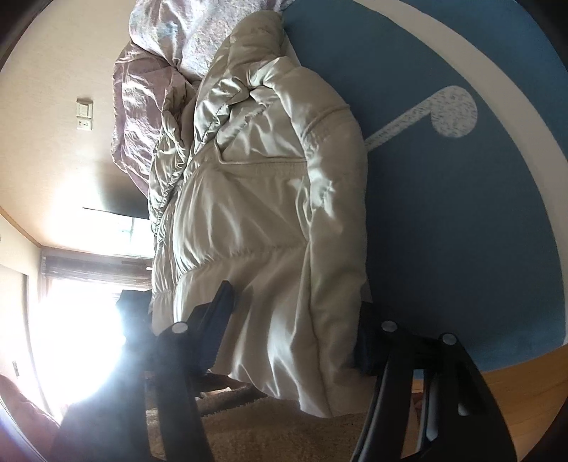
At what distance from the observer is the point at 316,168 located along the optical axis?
9.7cm

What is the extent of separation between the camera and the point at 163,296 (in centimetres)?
28.8

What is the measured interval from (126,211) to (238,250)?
4.849 ft

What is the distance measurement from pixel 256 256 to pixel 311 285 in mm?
39

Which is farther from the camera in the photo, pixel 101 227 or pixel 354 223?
pixel 101 227

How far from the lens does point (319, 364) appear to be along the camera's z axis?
0.08m

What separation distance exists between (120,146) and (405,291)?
97.5 centimetres

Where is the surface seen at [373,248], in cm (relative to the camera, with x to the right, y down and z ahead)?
(4.7, 0.9, 10.7)

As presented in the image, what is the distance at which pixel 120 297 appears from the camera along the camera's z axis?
846 mm

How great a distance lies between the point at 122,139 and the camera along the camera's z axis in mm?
617

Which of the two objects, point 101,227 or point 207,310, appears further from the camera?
point 101,227

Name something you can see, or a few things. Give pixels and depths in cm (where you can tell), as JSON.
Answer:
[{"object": "shaggy beige rug", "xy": [270, 426]}, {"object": "bright window", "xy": [78, 327]}, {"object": "jacket", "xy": [270, 220], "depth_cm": 11.8}]

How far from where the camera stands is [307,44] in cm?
17.5

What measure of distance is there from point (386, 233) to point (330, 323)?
5.4cm

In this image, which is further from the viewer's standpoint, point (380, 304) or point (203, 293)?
point (203, 293)

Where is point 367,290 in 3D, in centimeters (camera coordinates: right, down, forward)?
(4.2, 2.9, 10.1)

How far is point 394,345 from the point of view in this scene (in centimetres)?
6.4

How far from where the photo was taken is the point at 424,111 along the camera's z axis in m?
0.09
